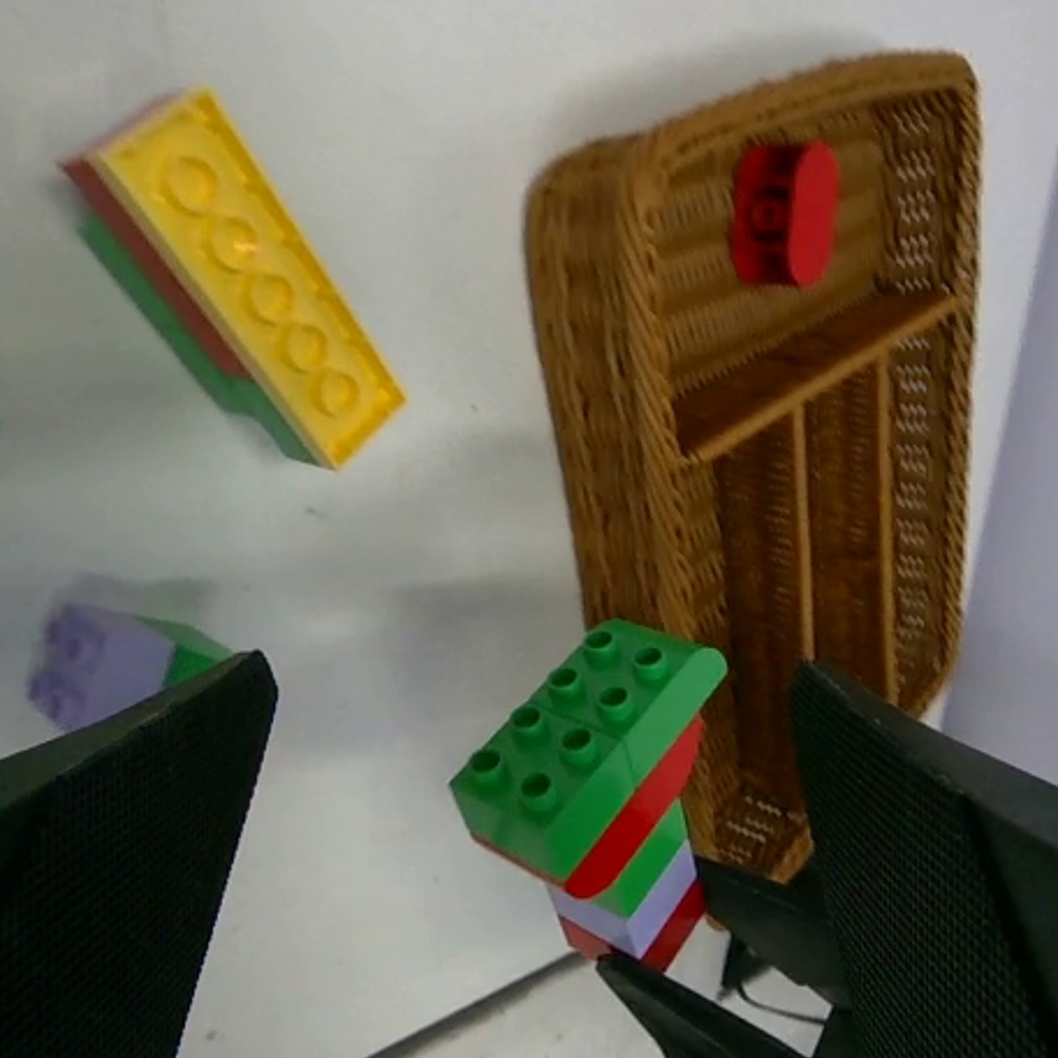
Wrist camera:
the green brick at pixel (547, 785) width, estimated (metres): 0.034
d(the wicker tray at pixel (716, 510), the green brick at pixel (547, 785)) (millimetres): 289
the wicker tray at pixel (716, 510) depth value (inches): 18.6
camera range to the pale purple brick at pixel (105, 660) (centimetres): 24.0
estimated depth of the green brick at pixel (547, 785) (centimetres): 20.8
